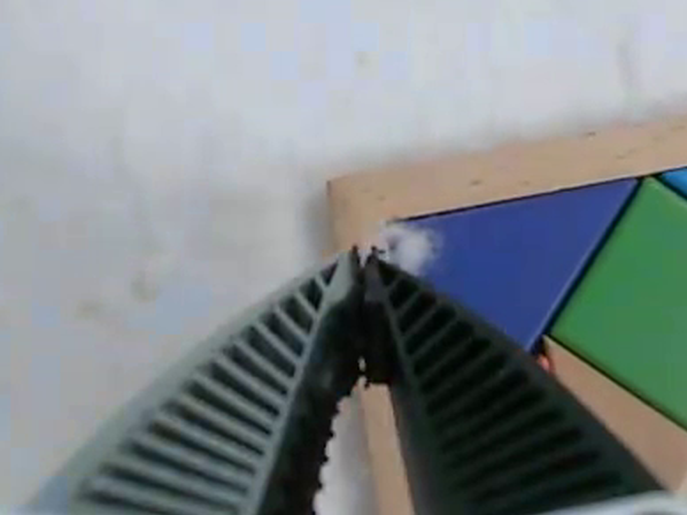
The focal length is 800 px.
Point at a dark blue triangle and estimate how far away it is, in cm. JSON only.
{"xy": [523, 253], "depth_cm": 14.9}
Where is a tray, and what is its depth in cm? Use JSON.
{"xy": [620, 154], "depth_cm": 15.5}
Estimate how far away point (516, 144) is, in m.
0.16
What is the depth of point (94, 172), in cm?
15.5
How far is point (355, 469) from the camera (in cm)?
14.9
